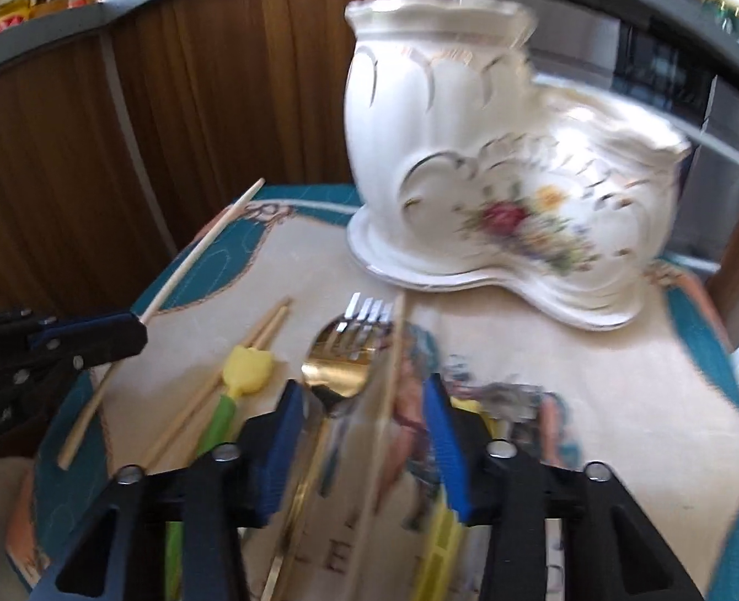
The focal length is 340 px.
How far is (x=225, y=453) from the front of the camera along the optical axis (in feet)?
0.25

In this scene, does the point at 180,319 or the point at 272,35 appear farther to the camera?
the point at 272,35

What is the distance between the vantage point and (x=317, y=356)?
139 mm

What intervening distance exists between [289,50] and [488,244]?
0.34 metres

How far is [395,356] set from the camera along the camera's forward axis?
0.539 ft

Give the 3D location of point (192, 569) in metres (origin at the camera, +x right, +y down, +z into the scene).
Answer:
(-0.032, 0.049, 0.041)

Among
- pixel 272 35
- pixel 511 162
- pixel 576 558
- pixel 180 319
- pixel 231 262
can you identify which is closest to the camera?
pixel 576 558

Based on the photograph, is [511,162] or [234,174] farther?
[234,174]

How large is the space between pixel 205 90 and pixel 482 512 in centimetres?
48.9

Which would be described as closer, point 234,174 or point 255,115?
point 255,115

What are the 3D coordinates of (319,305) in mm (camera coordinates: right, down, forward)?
(-28, 3, 190)

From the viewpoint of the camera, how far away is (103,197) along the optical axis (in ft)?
1.19

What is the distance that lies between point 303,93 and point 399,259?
0.982 ft

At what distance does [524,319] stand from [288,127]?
36.2 cm

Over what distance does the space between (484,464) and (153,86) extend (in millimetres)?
539

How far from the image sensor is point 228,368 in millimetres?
154

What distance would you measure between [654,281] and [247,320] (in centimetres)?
28.7

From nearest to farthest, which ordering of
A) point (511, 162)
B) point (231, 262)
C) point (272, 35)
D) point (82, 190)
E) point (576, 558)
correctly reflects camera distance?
point (576, 558) < point (511, 162) < point (231, 262) < point (272, 35) < point (82, 190)

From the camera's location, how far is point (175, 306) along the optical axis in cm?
19.1

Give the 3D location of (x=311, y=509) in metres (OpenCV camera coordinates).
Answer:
(-0.023, 0.082, 0.114)

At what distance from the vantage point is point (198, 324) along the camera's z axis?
0.596 feet

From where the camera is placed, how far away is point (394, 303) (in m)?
0.19

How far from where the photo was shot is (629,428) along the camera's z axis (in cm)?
12.3
